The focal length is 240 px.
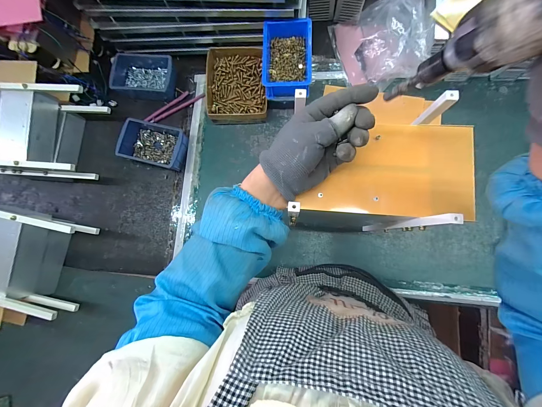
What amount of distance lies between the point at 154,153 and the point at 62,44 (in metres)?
0.292

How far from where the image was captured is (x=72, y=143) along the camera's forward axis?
0.619 meters

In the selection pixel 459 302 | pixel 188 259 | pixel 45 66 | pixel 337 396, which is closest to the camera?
pixel 337 396

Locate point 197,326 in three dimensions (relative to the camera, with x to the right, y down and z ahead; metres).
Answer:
(-0.079, 0.134, 0.259)

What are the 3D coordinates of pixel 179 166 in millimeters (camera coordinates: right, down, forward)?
(-220, -89, 575)

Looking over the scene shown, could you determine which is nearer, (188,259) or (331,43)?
(188,259)

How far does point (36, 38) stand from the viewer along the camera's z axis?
49.9cm

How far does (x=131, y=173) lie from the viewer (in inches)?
23.51

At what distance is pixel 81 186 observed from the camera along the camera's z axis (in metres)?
0.602

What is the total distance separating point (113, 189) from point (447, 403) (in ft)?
2.267

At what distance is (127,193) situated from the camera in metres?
0.588

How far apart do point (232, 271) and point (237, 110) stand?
1.398ft

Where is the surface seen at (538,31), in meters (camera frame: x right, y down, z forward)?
(0.125, -0.080, 0.111)

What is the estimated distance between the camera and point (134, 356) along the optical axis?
8.11 inches

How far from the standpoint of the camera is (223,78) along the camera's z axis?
23.12 inches

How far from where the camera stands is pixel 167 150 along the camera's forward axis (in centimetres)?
57.9

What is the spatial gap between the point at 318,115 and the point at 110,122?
68.7 centimetres

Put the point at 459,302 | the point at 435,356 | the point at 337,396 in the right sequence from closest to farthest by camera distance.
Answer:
1. the point at 337,396
2. the point at 435,356
3. the point at 459,302

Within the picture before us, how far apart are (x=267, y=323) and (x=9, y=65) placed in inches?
32.78

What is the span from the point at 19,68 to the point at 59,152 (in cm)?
21.9

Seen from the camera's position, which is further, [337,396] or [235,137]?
[235,137]

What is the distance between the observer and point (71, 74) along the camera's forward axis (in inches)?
22.26

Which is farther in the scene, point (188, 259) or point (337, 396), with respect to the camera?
point (188, 259)
